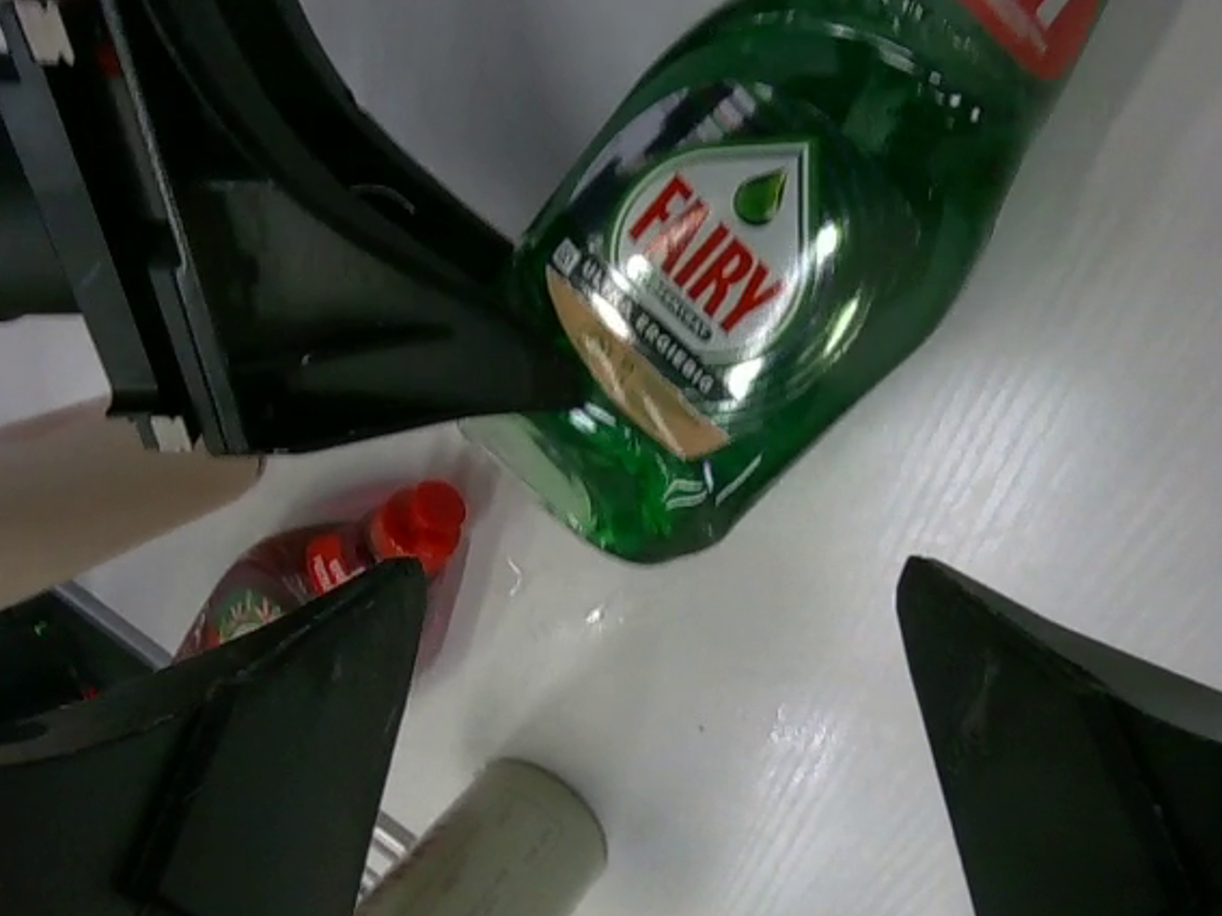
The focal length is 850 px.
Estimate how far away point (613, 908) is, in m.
0.377
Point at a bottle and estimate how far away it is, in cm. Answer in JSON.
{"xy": [776, 216], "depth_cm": 17.3}
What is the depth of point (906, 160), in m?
0.165
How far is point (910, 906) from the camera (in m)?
0.299
